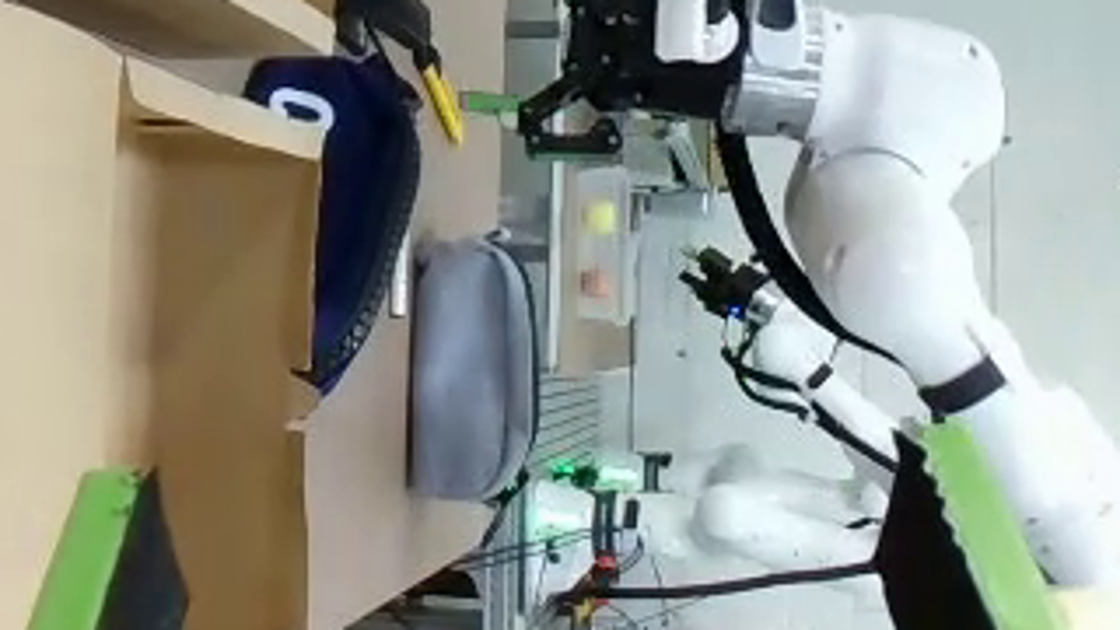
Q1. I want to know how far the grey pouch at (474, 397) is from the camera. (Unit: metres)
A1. 0.992 m

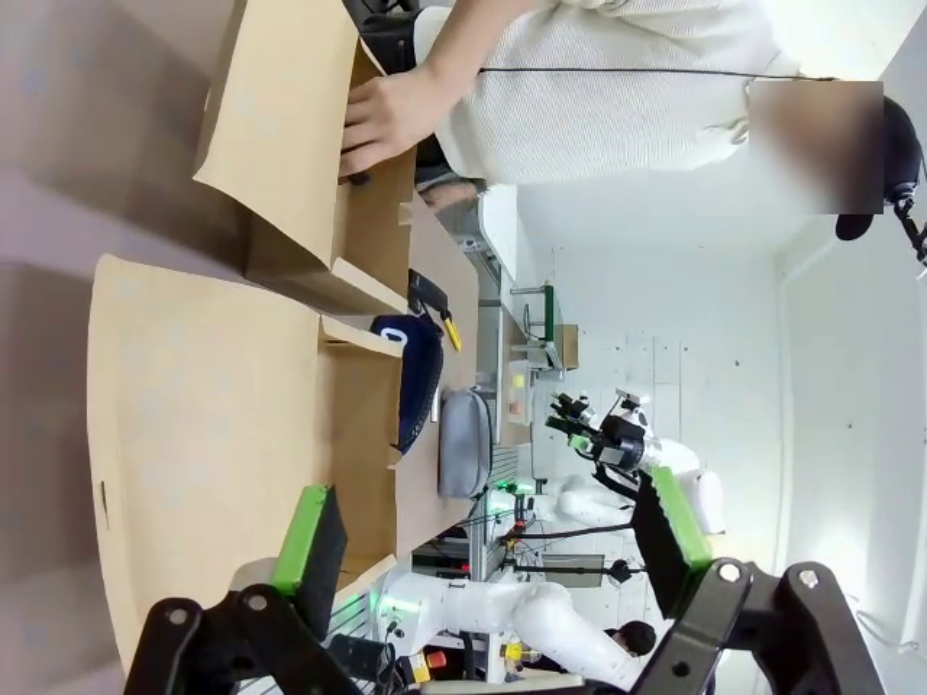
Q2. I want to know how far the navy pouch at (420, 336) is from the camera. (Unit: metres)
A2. 0.737 m

